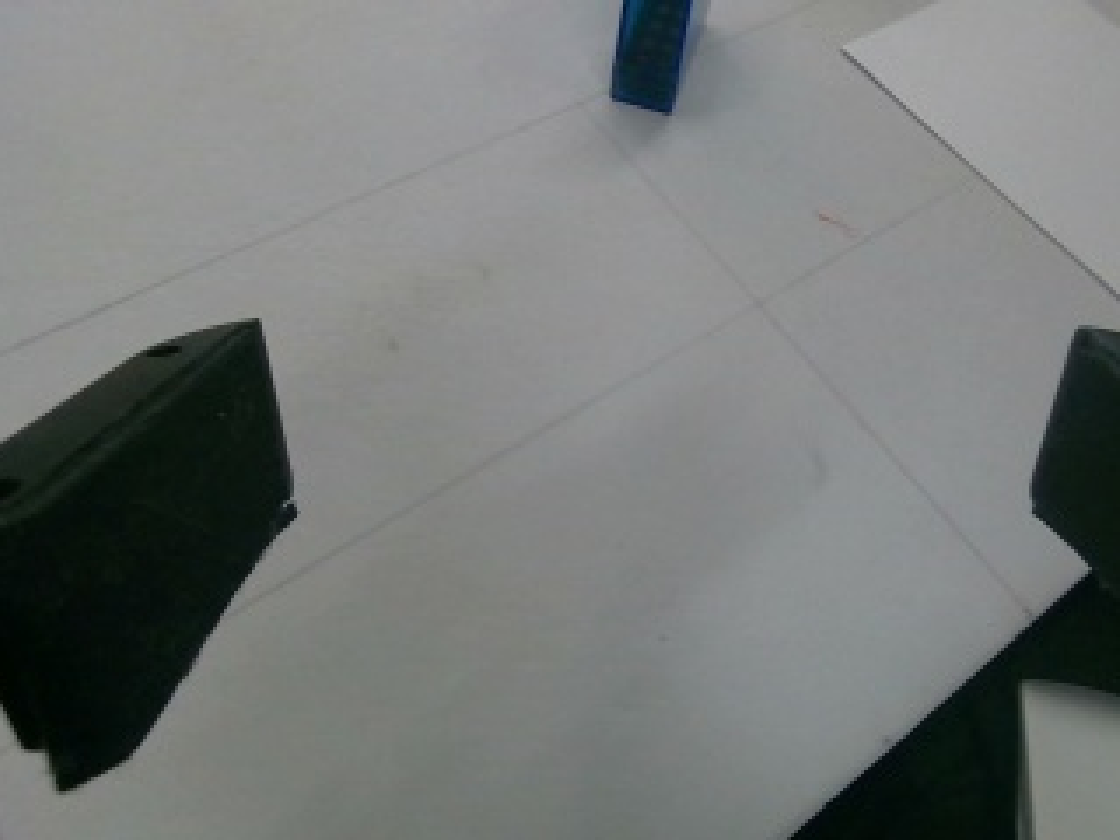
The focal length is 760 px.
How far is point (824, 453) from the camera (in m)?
0.20
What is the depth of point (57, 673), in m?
0.06
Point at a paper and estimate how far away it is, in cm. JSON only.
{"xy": [1100, 148], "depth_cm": 25.8}
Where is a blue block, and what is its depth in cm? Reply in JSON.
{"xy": [656, 50], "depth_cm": 23.0}
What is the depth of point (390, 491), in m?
0.18
